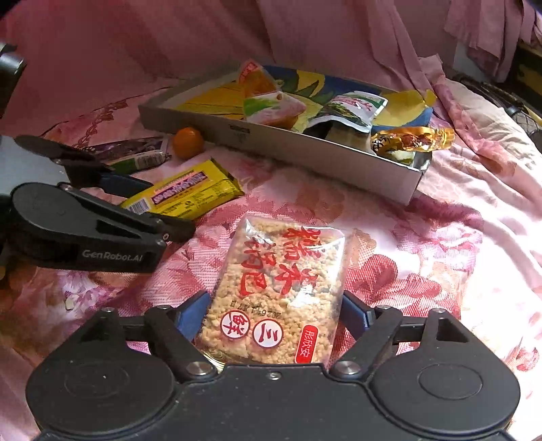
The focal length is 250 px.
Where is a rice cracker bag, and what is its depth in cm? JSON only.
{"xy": [274, 292], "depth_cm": 12.5}
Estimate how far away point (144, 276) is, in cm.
16.2
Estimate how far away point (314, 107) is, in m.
0.329
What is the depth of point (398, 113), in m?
0.317
